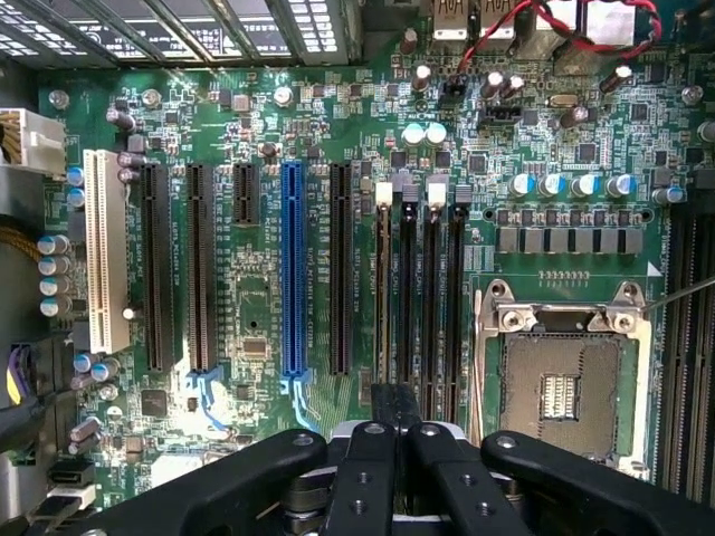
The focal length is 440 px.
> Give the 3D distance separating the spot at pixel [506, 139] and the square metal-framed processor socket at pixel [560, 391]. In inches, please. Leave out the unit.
4.4
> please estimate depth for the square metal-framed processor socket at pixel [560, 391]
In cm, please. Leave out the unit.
19.0
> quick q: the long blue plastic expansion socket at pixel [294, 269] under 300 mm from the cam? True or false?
True.
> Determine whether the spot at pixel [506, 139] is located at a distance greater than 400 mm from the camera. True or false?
False.
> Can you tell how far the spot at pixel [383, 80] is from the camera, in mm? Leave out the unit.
184
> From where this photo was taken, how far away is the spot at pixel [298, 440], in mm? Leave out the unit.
103
